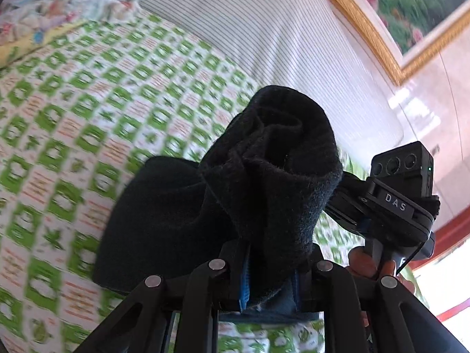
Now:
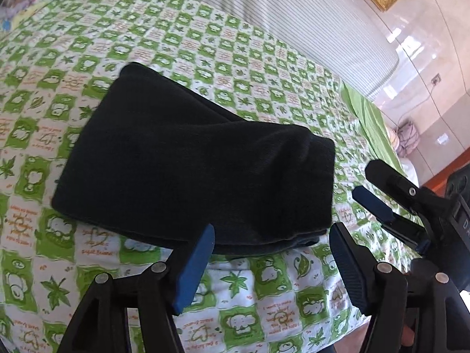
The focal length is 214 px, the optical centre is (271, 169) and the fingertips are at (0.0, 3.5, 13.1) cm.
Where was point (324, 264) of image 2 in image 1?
[319, 334]
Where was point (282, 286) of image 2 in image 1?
[289, 349]
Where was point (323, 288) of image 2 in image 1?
[317, 351]
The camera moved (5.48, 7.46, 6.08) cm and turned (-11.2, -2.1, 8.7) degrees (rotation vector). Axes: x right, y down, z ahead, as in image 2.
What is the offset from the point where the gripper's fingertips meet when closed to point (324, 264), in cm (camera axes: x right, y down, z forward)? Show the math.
Match in image 1: (319, 334)
Lens distortion: too large to triangulate
Depth by eye ≈ 22.6 cm
Right of the camera ≈ 6.2 cm
Down from the camera ≈ 11.0 cm
Offset = (right, down, depth) − fingertips = (6.2, 11.0, 22.6) − (0.0, 3.5, 13.1) = (6.2, 7.5, 9.5) cm
Is that point where the fingertips would close? no
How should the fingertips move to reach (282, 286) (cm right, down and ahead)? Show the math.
Match in image 1: (289, 349)
Lens distortion: too large to triangulate
Depth by eye ≈ 19.5 cm
Right of the camera ≈ 1.2 cm
Down from the camera ≈ 11.9 cm
Offset = (right, down, depth) − fingertips = (1.2, 11.9, 19.5) − (0.0, 3.5, 13.1) = (1.2, 8.4, 6.4) cm
Is that point where the fingertips would close? no
